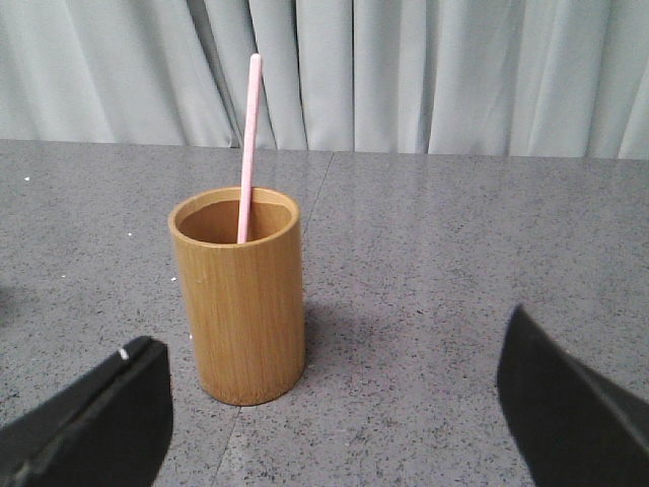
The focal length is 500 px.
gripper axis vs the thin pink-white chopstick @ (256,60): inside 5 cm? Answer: No.
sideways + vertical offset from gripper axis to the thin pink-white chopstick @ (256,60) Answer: Left by 49 mm; up by 61 mm.
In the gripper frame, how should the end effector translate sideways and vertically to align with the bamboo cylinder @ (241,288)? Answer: Left by 51 mm; down by 64 mm.
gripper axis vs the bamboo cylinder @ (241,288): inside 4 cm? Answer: No.
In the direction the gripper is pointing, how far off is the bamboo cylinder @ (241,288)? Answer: 165 mm.
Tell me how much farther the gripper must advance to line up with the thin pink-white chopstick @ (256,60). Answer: 257 mm.
